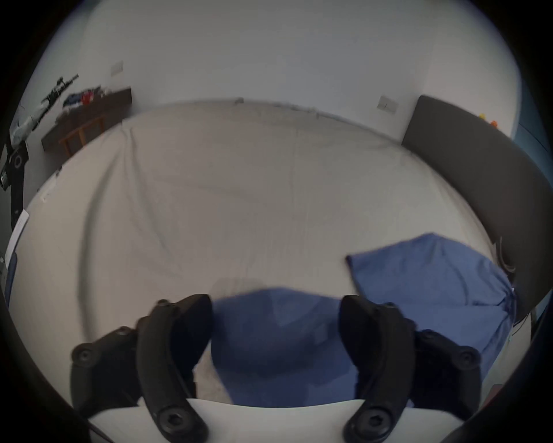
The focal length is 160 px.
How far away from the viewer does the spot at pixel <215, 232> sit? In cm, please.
15 centimetres
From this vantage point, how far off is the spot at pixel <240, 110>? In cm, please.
54 centimetres
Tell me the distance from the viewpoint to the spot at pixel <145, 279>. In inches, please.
4 inches
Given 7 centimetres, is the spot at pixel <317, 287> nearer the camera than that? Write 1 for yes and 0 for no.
0
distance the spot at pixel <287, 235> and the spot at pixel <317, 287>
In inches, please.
2 inches
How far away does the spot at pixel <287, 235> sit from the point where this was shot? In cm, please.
16 centimetres
